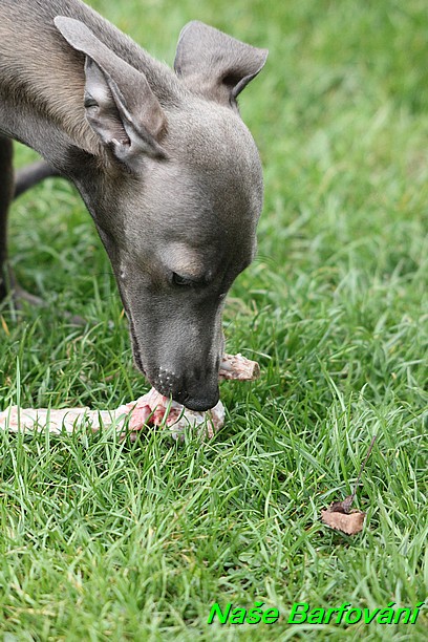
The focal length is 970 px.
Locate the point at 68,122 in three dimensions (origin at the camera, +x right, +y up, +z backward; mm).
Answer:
(-596, 816, -3965)

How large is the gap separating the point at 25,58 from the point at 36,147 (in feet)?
1.22

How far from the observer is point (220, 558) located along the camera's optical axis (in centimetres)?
355

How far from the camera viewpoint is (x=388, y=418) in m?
4.31

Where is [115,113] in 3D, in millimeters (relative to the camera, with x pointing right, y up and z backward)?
(-375, 792, -3691)

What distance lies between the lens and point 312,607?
11.1ft

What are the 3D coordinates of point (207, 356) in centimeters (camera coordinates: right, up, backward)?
(-3, -15, -407)

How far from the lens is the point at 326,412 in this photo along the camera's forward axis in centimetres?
439

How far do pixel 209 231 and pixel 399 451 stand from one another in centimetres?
126

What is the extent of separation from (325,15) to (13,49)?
4702 mm

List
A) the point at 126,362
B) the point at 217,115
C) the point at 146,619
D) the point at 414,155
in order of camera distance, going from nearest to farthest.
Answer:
1. the point at 146,619
2. the point at 217,115
3. the point at 126,362
4. the point at 414,155

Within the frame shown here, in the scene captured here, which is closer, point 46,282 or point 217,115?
point 217,115

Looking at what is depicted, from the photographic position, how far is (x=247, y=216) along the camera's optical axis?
3836 mm

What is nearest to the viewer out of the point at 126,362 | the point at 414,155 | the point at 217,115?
the point at 217,115

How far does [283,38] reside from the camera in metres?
7.89

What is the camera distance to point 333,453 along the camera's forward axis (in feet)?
13.3

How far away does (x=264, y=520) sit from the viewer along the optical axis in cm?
371

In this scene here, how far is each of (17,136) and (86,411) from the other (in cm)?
123

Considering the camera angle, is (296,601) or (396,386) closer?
(296,601)

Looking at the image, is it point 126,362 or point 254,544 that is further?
point 126,362

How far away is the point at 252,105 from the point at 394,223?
163 cm

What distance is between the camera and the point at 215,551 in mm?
3564

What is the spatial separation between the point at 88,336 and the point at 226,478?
1289 mm
